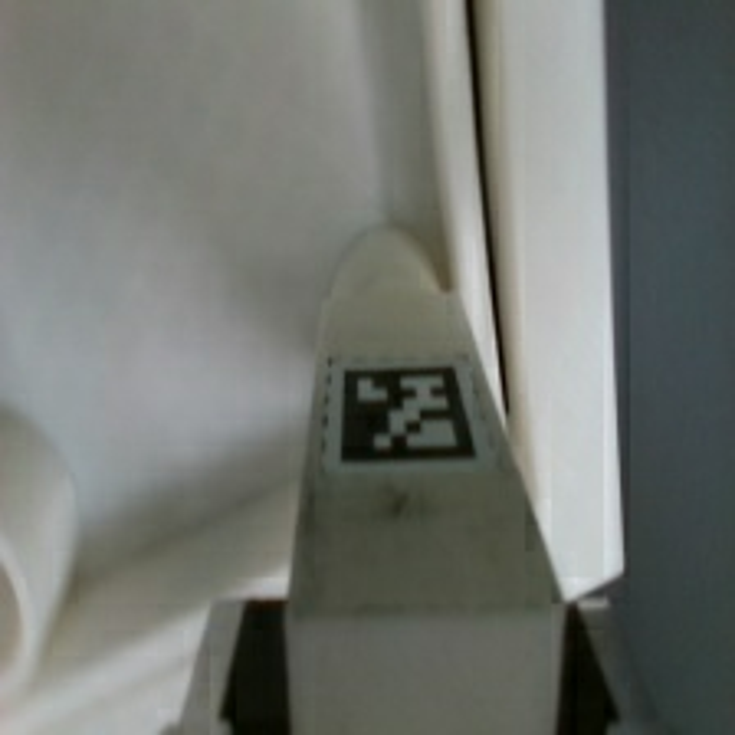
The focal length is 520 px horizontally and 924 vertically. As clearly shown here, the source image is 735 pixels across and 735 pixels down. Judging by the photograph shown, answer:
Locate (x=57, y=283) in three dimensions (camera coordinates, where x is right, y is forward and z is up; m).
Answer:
(-0.085, 0.141, 0.012)

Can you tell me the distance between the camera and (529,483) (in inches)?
5.02

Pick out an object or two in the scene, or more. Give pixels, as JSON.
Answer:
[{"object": "held leg", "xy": [408, 493]}]

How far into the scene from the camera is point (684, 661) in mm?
178

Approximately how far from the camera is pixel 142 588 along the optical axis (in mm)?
151

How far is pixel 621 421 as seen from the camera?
157 millimetres

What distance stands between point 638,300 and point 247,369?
0.112 meters

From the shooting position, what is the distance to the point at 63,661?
0.144 metres

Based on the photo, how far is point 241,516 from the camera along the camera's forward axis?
0.509ft

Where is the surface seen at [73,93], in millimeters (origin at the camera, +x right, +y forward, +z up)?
(-75, 130, 38)

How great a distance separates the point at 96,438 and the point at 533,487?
12.2cm

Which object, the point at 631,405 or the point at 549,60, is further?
the point at 631,405

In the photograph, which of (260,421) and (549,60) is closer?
(549,60)

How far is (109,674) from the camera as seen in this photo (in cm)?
14.2

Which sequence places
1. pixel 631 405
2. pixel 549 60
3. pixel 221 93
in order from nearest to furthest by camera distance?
pixel 549 60 → pixel 221 93 → pixel 631 405

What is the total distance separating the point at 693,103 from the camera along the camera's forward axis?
0.137 meters

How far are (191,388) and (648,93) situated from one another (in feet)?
0.432

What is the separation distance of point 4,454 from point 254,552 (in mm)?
68
